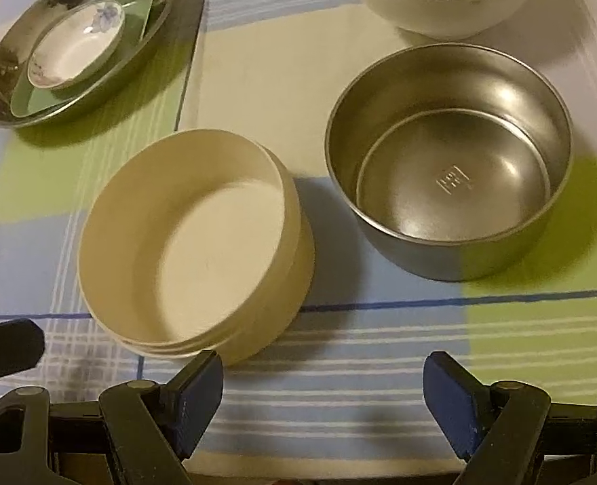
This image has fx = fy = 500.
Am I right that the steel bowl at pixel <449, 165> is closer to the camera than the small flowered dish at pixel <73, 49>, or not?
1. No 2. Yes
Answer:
2
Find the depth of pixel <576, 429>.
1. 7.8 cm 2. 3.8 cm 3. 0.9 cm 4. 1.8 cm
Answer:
1
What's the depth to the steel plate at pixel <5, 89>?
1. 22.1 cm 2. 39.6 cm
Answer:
2
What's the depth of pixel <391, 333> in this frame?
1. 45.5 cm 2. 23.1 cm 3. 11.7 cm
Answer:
2
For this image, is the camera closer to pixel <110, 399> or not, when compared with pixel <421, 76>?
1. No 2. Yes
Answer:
2
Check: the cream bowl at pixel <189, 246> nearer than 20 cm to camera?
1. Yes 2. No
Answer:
2
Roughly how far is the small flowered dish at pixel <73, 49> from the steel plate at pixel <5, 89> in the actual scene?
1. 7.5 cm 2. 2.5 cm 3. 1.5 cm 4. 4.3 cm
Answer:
1
